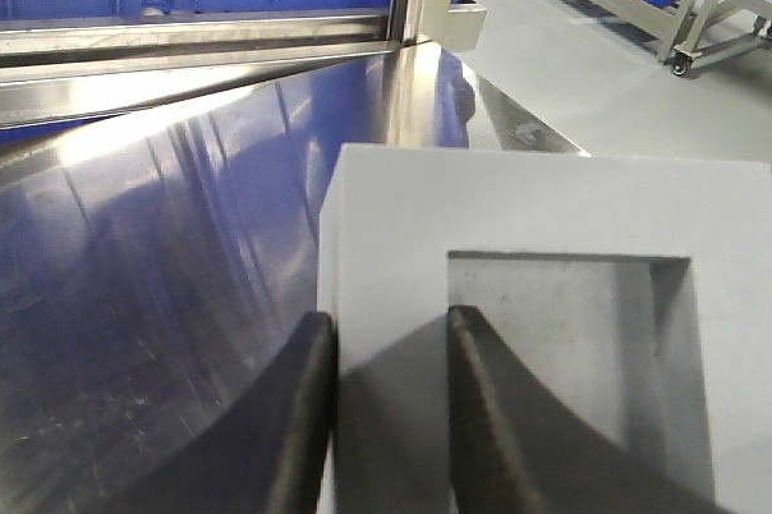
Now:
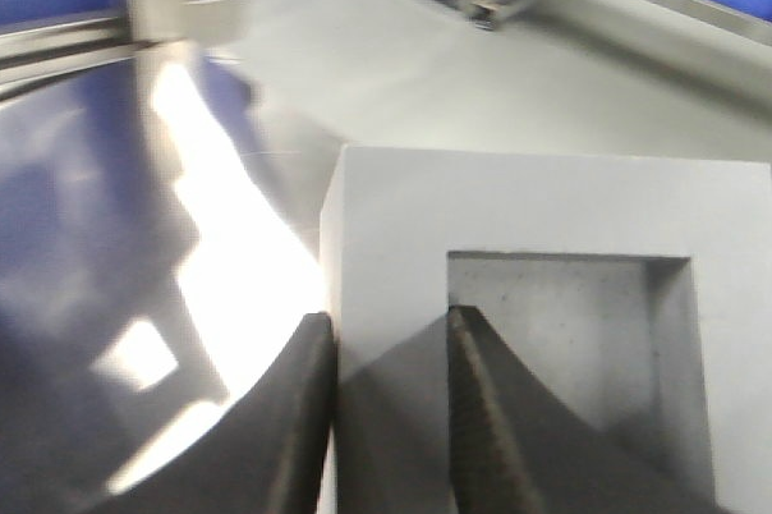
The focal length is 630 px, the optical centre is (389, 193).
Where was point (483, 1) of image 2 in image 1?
[680, 47]
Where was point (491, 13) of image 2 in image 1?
[686, 59]
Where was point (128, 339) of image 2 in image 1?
hidden
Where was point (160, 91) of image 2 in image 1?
[413, 84]
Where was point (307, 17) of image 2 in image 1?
[495, 40]
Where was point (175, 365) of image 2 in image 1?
hidden
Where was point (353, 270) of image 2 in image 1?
moved
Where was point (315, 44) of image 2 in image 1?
[499, 67]
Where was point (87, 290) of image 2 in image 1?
hidden
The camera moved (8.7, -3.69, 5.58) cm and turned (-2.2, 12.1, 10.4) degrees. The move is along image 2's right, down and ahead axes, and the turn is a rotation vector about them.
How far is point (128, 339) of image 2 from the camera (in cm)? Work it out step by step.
Match in image 1: hidden, so can't triangulate
Depth ≈ 43.1 cm
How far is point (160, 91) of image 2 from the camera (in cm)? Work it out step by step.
Match in image 1: (413, 84)
Lens distortion: small
With the camera's turn undone = (413, 84) rotated by (2.2, -12.1, -10.4) degrees = (256, 66)
Parallax in x = 256 - 160 = 96 px
Pixels from centre = 256 - 389 = -133 px
Depth = (focal length · move right - pixels from centre · move ahead) / parallax = (630 · 8.7 - (-133) · 5.58) / 96 = (5481 - (-742.14)) / 96 = 6223.14 / 96 = 64.8 cm
